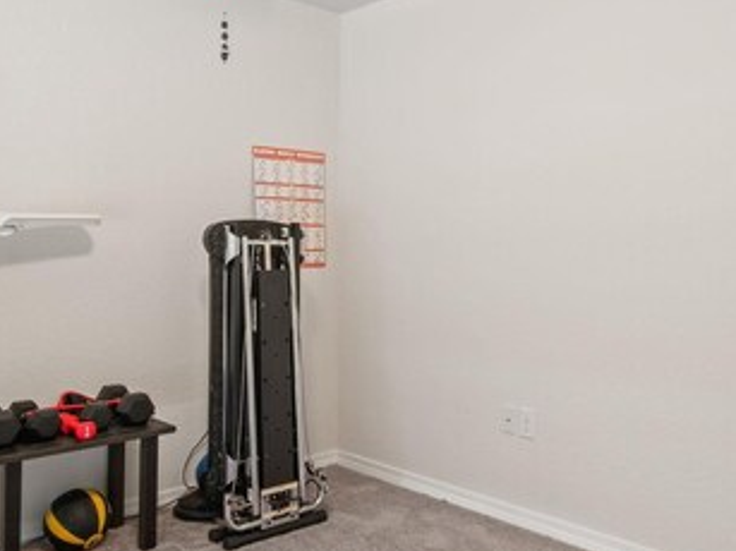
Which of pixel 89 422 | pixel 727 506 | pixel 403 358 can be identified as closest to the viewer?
pixel 727 506

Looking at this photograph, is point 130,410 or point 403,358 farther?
point 403,358

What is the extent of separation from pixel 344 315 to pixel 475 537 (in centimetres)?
147

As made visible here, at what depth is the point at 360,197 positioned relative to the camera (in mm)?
3978

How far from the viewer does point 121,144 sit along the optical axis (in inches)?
132

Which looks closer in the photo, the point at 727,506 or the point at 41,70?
the point at 727,506

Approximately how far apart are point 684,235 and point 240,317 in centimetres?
180

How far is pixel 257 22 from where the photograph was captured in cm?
375

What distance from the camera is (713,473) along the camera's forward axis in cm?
253

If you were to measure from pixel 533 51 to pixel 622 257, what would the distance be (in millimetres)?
970

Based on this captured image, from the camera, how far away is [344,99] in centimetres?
408

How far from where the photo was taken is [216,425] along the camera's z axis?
3.21 metres

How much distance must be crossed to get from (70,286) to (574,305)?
208cm

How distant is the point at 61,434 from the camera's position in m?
2.92

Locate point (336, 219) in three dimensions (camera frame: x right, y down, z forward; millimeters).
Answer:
(-156, -307, 4090)

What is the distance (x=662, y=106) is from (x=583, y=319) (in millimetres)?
874

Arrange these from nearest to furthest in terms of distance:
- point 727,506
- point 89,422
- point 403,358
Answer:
point 727,506 < point 89,422 < point 403,358

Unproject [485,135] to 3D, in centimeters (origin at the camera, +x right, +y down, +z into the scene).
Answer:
(53, -63, 332)

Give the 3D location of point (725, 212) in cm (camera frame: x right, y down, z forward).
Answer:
(123, -22, 247)

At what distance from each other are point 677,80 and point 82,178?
241 cm

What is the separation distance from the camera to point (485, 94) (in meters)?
3.31

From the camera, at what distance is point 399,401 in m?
3.80

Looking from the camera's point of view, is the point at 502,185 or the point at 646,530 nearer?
the point at 646,530
